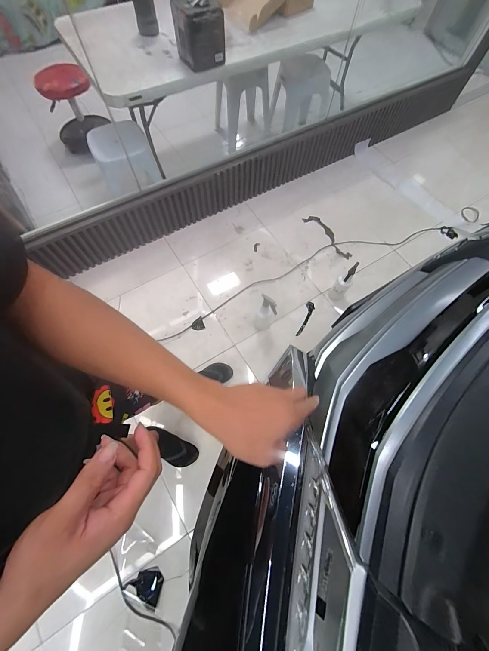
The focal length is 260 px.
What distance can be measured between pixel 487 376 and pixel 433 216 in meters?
1.902

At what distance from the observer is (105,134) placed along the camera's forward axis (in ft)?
4.509

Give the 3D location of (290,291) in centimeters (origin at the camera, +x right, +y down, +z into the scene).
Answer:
(26.4, -19.5, 151.5)

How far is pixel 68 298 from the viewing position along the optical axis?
0.279m

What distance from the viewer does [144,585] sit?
3.358 ft

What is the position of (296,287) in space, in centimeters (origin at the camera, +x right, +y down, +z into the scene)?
(30.1, -22.3, 152.5)

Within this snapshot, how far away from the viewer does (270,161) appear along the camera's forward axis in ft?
5.540

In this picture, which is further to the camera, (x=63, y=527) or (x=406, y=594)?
(x=406, y=594)

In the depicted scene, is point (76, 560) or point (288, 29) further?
point (288, 29)

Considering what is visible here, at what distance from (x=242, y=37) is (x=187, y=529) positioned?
2205 millimetres

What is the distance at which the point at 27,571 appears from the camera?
19.4 centimetres

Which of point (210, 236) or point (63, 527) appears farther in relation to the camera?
point (210, 236)

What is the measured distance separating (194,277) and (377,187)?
1.422 metres

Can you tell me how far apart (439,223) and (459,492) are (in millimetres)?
1999

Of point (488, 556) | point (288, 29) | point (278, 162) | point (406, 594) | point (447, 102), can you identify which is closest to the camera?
point (406, 594)

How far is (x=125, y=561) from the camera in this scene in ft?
3.413

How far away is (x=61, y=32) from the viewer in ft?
3.838

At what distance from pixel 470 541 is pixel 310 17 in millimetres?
2064

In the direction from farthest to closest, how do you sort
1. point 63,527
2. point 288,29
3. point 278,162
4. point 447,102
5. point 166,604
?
point 447,102 > point 278,162 > point 288,29 > point 166,604 > point 63,527

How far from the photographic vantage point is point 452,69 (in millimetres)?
1868

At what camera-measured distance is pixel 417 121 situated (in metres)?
1.955

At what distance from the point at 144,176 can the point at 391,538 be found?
1.664m

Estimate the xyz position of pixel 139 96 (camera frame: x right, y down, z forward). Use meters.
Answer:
(-0.439, -0.954, 1.097)
